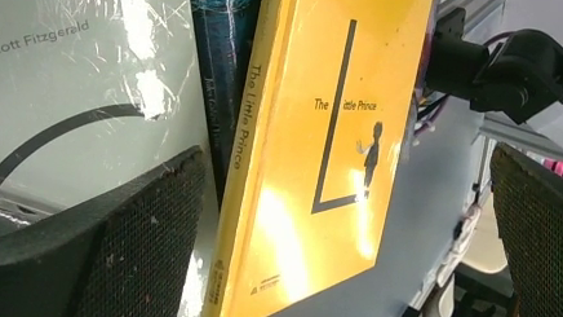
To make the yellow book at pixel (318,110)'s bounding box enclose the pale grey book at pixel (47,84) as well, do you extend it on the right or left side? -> Left.
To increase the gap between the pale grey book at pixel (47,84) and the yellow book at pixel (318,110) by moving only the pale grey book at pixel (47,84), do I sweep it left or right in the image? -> Left.
